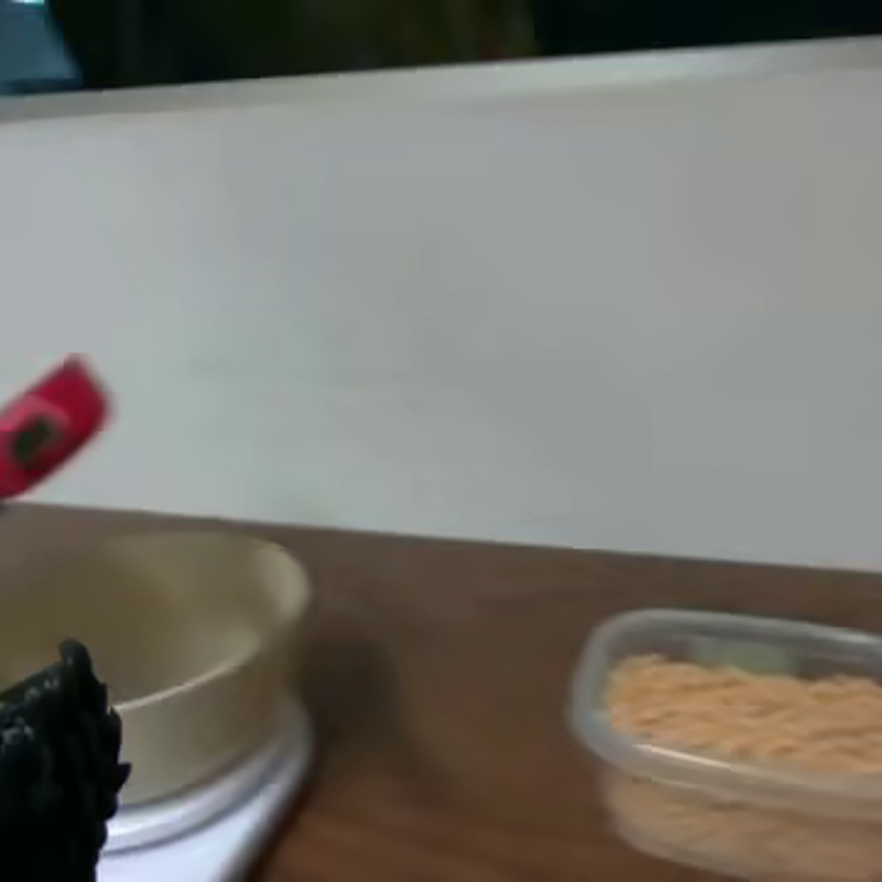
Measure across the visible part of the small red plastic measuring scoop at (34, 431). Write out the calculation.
Real span ≈ 2.7 cm
Edge pixels: (13, 403), (60, 466)
Span in pixels = √((60 − 13)² + (466 − 403)²) = 79 px
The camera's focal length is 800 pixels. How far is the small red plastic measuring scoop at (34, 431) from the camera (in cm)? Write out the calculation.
Distance = focal length × real span / span in pixels = 800 × 2.7 / 79 = 27.3 cm
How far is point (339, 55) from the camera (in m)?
0.631
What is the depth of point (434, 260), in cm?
60.3
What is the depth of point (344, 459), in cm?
67.5
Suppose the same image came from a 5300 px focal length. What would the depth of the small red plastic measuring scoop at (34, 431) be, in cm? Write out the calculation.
Distance = focal length × real span / span in pixels = 5300 × 2.7 / 79 = 181.1 cm
